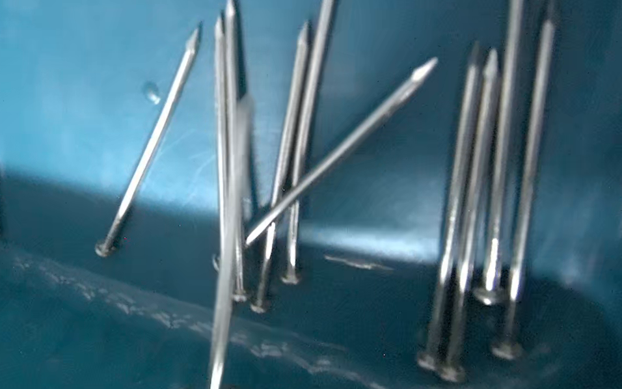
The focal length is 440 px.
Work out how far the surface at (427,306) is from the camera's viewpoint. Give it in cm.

Roughly 12 cm

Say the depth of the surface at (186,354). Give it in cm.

Roughly 13 cm

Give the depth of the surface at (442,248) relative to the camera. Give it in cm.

Roughly 11 cm

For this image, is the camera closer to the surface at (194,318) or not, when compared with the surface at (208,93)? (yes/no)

No

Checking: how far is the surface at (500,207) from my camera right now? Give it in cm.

Roughly 11 cm

